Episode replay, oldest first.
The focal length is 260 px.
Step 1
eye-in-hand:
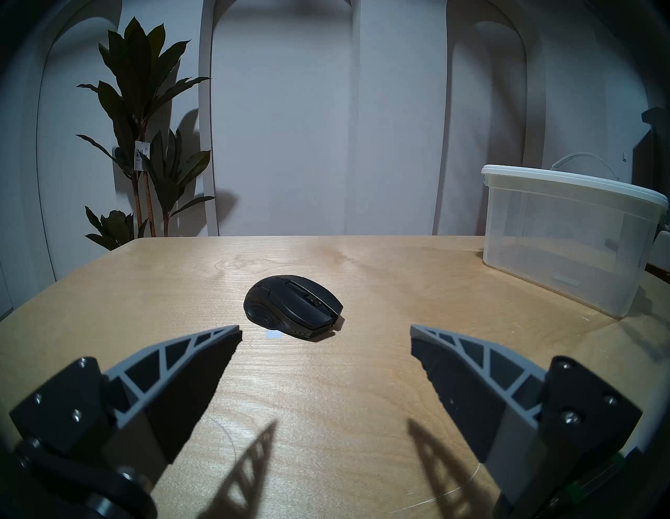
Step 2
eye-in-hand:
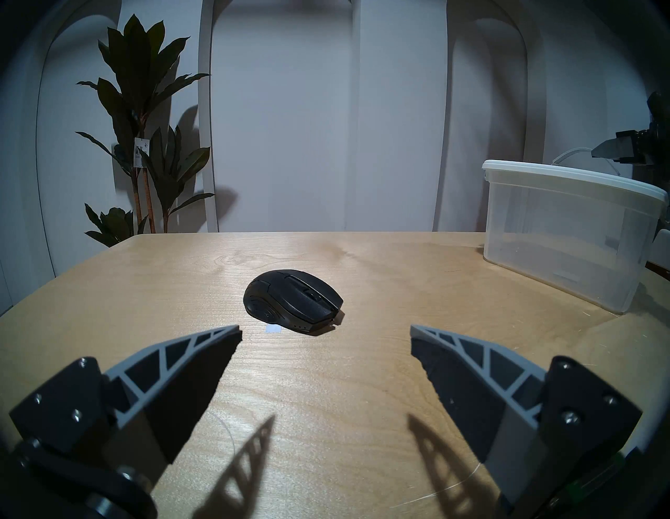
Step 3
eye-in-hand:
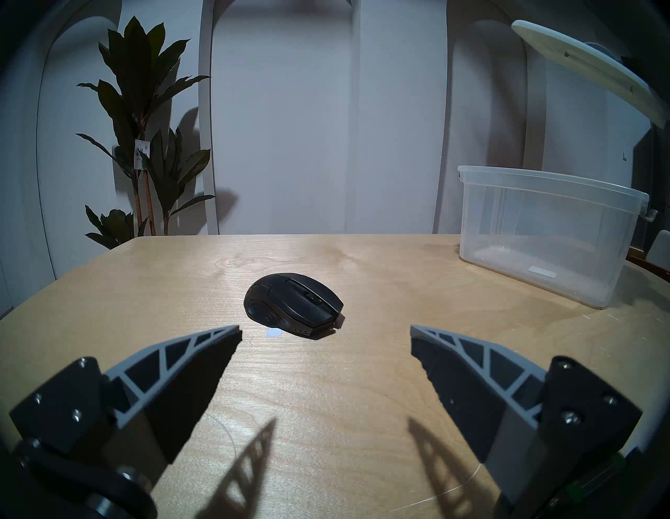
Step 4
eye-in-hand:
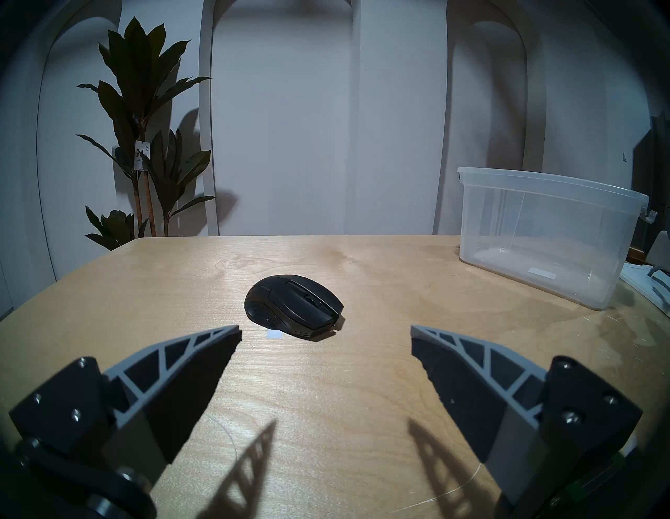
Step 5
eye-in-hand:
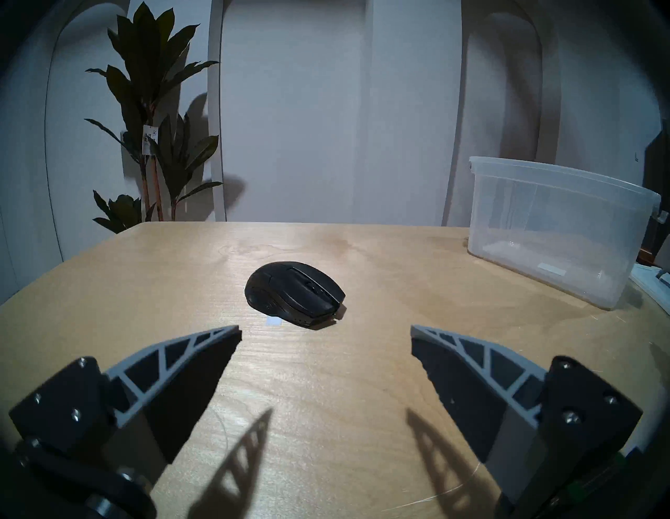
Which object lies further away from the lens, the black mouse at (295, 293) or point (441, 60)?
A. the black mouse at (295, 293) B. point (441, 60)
B

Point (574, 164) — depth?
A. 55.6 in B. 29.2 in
A

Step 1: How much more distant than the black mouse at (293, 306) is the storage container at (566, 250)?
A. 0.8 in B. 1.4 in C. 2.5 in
C

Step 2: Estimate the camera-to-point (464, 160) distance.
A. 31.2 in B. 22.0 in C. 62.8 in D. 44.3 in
C

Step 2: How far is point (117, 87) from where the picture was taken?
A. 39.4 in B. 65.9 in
A

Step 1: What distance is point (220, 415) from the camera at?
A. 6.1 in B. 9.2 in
A

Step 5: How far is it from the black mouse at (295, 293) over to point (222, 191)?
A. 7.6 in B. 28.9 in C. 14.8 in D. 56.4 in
D

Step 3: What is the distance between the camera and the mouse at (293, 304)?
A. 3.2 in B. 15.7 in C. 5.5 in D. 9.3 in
D

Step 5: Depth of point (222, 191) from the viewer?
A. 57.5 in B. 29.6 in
A

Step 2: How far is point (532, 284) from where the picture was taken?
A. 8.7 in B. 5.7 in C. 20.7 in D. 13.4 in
D

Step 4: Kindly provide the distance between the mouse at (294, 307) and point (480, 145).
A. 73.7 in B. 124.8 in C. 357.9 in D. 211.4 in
A

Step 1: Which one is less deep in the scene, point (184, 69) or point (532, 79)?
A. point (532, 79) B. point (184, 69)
B

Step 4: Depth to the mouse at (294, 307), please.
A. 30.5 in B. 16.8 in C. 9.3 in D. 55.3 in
C

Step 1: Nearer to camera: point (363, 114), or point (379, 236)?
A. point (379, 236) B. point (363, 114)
A

